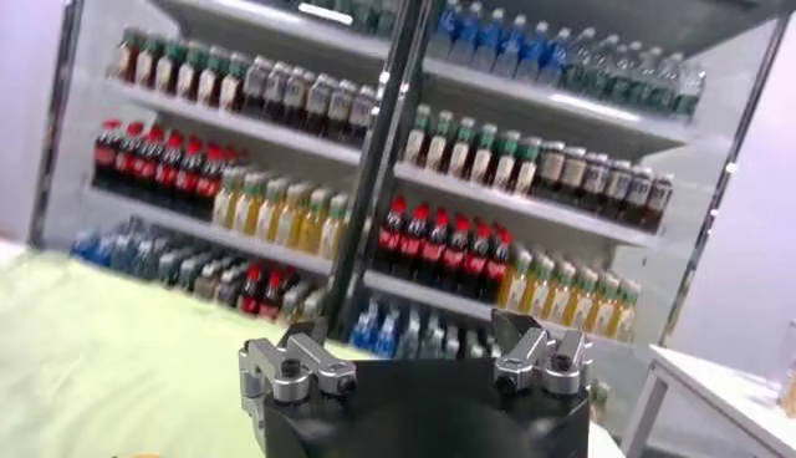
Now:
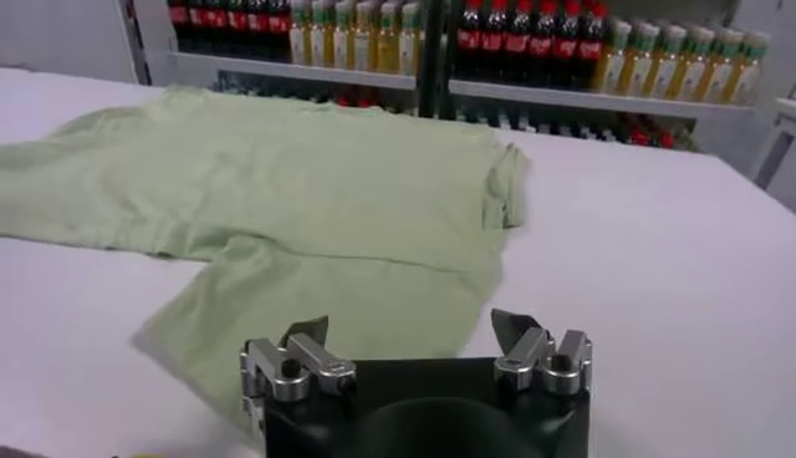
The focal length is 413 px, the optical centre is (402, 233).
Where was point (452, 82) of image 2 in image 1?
[368, 275]
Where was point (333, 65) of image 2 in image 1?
[253, 235]
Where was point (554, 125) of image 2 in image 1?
[462, 328]
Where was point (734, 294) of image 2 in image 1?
out of view
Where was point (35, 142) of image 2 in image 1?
out of view
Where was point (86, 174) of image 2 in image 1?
out of view
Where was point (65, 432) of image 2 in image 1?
out of view
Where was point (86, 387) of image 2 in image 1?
out of view
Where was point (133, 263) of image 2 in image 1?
out of view
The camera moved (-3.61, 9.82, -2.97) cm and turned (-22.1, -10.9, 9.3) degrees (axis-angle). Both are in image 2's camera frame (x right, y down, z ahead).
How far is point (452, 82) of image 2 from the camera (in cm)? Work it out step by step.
In image 1: (368, 275)
Lens distortion: small
With the camera's turn undone = (368, 275) rotated by (22.1, 10.9, -9.3) degrees = (442, 111)
Parallax in y = 111 − 82 = 29 px
Pixels from centre = 111 − 233 = -122 px
Depth = (focal length × move down − pixels from centre × move ahead) ÷ parallax = (413 × 9.82 − (-122) × (-2.97)) ÷ 29 = (4055.66 − 362.34) ÷ 29 = 3693.32 ÷ 29 = 127.4 cm
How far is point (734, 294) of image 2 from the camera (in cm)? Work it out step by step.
In image 1: out of view, so can't triangulate
Depth by eye ≈ 33.6 cm
